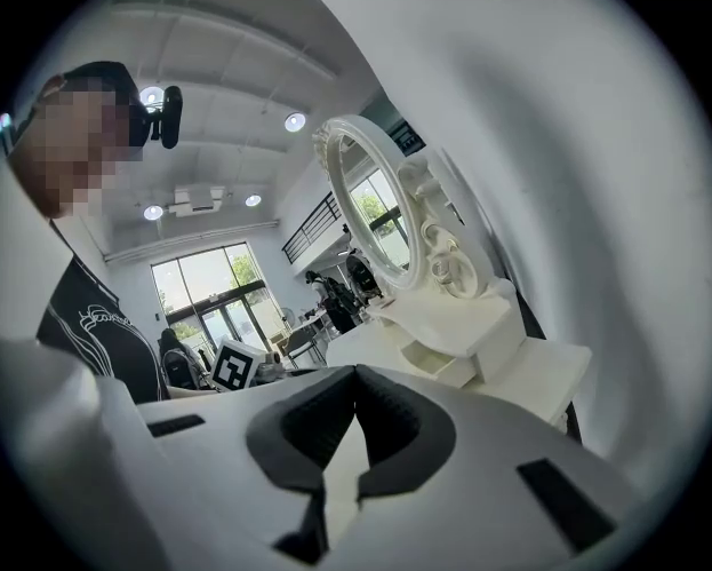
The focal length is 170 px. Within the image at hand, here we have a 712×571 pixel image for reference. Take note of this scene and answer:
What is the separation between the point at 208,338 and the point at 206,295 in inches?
50.65

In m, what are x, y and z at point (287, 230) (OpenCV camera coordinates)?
(-2.611, -2.083, 6.148)

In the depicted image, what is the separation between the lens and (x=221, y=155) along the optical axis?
125.19 inches

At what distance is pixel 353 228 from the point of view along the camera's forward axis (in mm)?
821

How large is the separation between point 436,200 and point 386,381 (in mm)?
341

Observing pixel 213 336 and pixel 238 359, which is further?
pixel 213 336

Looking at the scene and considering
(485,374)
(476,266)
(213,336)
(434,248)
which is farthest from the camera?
(213,336)

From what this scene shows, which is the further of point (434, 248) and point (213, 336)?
point (213, 336)

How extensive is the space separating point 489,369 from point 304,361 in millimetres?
3032

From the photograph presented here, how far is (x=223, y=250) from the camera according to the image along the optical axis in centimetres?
504.1

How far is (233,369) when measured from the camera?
7.36 inches

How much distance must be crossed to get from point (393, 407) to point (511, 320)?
0.985ft

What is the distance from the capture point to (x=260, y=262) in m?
5.675

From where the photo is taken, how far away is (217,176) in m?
3.704

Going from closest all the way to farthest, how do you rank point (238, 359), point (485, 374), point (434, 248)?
1. point (238, 359)
2. point (485, 374)
3. point (434, 248)

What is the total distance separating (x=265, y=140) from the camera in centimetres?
356.2

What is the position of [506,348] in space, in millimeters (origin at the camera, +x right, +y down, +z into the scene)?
(260, 110, 234)

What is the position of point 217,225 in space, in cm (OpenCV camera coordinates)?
(-449.1, -191.2, 456.0)

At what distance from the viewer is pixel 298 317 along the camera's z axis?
19.436 ft

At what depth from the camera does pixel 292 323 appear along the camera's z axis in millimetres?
5718

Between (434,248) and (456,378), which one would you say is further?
(434,248)

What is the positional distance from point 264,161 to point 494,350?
6331 millimetres

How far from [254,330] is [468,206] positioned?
6193 millimetres
